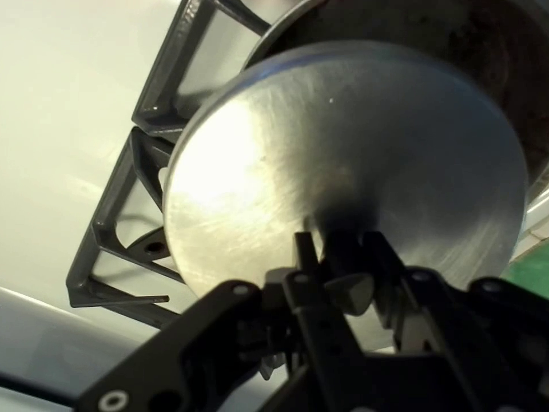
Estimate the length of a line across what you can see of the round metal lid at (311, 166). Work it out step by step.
True size ≈ 13.2 cm
Edges: (168, 171), (524, 160)
Size in pixels = √((524 - 168)² + (171 - 160)²) = 356 px
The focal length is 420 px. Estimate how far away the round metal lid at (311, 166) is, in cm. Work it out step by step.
Depth = focal length · true size / size in pixels = 420 · 13.2 / 356 = 15.6 cm
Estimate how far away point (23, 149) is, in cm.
34.1
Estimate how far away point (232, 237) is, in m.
0.174
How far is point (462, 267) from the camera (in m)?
0.179
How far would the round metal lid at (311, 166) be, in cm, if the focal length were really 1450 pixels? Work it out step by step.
Depth = focal length · true size / size in pixels = 1450 · 13.2 / 356 = 53.8 cm
